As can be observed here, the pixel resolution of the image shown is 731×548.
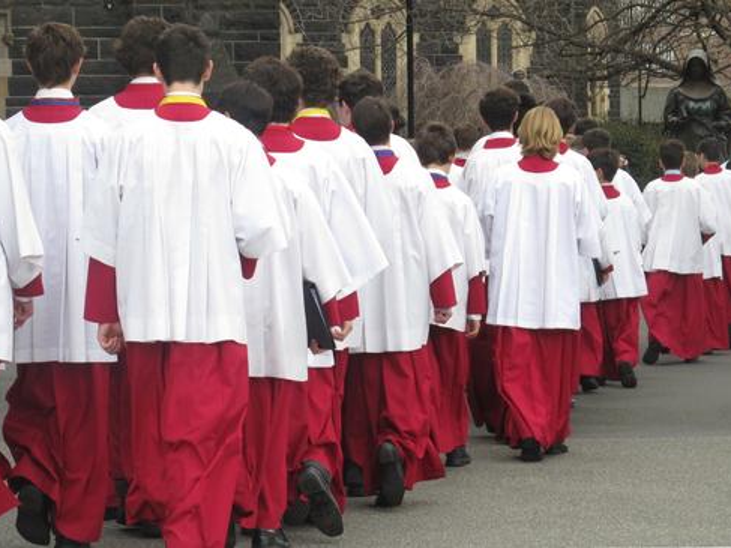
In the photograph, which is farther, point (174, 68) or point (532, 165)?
point (532, 165)

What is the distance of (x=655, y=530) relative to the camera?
9462 millimetres

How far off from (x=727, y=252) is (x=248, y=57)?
1063cm

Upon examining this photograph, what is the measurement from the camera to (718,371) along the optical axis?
1800 centimetres

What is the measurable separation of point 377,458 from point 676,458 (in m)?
2.35

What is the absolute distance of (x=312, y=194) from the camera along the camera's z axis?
9.09 meters

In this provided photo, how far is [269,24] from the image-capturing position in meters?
29.3

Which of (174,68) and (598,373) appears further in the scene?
(598,373)

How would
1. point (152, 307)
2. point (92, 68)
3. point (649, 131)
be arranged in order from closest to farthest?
1. point (152, 307)
2. point (92, 68)
3. point (649, 131)

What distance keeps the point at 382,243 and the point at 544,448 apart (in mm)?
2288

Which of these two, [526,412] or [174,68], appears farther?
[526,412]

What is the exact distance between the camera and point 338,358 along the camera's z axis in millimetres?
9960

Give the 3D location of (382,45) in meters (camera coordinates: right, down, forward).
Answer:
(0.25, -3.52, 33.91)

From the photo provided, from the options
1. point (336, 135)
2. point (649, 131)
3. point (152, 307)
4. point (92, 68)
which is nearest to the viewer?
point (152, 307)

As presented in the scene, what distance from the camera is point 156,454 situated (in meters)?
7.98

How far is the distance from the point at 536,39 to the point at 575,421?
14.7m

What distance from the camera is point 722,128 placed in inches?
1019

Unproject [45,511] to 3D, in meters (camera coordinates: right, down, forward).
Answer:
(-1.28, 0.95, 8.78)

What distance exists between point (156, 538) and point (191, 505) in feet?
5.54

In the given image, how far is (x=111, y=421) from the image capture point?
9.61 meters

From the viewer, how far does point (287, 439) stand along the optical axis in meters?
9.08

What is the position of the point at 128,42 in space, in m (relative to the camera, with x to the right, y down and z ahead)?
(-1.04, -1.02, 9.66)

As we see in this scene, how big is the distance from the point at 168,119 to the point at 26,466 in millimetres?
1668
